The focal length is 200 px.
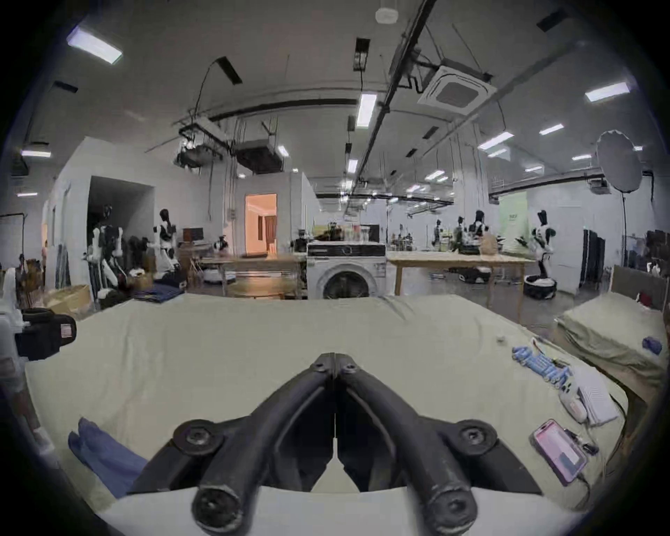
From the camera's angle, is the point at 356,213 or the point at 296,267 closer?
the point at 296,267

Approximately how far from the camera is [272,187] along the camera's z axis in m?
6.02

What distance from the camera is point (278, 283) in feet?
6.42

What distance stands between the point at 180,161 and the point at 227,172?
5.279ft

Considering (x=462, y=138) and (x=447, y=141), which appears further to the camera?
(x=447, y=141)

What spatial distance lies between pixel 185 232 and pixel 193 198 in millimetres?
1310

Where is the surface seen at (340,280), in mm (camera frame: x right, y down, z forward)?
(43, 92, 1489)

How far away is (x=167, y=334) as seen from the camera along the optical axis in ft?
1.70

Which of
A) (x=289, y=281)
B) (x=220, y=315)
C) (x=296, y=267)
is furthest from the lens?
(x=289, y=281)

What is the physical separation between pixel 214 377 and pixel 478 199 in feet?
24.44

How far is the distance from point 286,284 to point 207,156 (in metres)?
5.27

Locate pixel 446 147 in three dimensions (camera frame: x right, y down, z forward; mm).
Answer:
(4143, -4483, 5705)

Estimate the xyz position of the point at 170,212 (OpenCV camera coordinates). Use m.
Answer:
(-4.326, -1.457, 3.910)

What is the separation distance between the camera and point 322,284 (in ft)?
4.83

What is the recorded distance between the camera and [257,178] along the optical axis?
5935mm

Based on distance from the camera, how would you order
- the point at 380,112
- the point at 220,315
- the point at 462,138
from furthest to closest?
1. the point at 462,138
2. the point at 380,112
3. the point at 220,315

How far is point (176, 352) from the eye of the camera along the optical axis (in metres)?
0.43

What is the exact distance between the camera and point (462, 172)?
5.20 m

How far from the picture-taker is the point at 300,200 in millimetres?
6197

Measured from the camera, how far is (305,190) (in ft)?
21.66

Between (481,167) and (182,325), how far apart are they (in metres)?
8.05

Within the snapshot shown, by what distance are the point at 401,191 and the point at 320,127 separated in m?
4.48

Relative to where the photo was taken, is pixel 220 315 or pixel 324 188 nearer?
pixel 220 315
